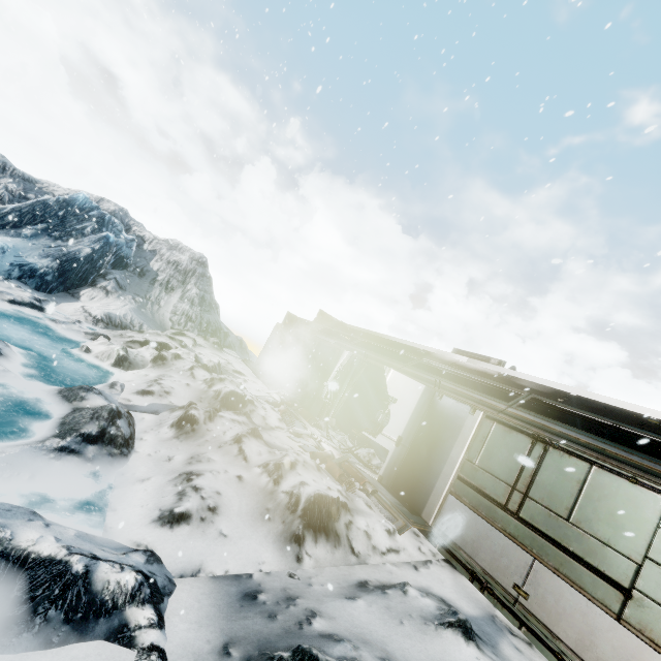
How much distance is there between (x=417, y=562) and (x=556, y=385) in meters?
6.30

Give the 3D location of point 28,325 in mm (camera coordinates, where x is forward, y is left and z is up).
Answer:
(10609, 9698, 149)

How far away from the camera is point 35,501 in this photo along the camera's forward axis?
4.43 metres

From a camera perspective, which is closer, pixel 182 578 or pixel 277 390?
pixel 182 578

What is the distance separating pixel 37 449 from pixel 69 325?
335 inches

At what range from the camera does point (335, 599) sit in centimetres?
425

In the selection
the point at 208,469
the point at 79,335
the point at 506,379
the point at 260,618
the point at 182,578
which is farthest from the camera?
the point at 79,335

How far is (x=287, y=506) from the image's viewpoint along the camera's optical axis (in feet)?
18.2

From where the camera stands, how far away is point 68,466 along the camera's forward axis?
202 inches

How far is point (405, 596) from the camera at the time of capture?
4.49 metres

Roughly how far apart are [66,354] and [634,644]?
1344 cm

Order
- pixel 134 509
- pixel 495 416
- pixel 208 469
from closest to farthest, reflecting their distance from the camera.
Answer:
1. pixel 134 509
2. pixel 208 469
3. pixel 495 416

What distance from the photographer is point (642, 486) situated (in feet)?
15.6

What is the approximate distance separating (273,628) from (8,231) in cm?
2010

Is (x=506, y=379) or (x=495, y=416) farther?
(x=506, y=379)

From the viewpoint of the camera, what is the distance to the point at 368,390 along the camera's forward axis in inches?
925

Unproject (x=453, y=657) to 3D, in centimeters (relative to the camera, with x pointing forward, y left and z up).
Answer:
(363, -136, -359)

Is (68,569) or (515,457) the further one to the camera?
(515,457)

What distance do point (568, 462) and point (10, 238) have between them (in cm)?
2176

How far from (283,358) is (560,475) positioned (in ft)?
41.5

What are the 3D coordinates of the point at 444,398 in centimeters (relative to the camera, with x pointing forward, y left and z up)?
(826, -285, -169)

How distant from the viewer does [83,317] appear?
13625mm

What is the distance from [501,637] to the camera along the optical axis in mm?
4711
